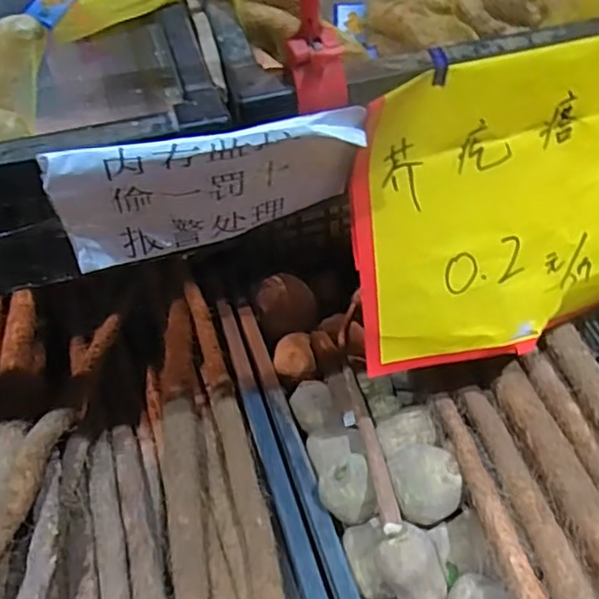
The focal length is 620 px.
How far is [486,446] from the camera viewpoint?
0.616 meters

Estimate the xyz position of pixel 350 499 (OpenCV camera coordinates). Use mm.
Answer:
(51, 201, 626)

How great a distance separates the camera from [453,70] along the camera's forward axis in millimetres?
433

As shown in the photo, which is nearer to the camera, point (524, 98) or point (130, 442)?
point (524, 98)

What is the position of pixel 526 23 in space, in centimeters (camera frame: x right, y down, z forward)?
(17.3, -21.0, 47.4)

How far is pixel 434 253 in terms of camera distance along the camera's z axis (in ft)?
1.698

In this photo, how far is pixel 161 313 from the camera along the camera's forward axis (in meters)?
0.901

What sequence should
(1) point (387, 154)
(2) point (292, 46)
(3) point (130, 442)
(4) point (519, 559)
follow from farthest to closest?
(3) point (130, 442) → (4) point (519, 559) → (1) point (387, 154) → (2) point (292, 46)

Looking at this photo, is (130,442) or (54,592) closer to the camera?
(54,592)

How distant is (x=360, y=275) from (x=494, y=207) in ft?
0.404

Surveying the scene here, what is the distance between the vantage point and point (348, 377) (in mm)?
748

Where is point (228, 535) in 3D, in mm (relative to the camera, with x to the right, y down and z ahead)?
(-77, 254, 671)

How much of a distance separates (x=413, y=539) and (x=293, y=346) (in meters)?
0.331

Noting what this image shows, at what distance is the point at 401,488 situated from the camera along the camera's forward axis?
600mm

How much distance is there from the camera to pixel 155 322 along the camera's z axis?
89.4 cm

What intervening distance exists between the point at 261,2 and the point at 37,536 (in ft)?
1.664

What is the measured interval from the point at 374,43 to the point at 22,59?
0.925 ft

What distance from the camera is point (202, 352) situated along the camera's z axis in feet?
2.656

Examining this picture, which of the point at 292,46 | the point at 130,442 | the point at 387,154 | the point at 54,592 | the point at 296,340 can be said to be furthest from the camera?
the point at 296,340

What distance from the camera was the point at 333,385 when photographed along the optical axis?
78.1 cm

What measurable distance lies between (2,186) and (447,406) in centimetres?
47.7

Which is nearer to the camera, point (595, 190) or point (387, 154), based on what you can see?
point (387, 154)

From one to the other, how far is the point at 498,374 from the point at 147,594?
1.380 feet
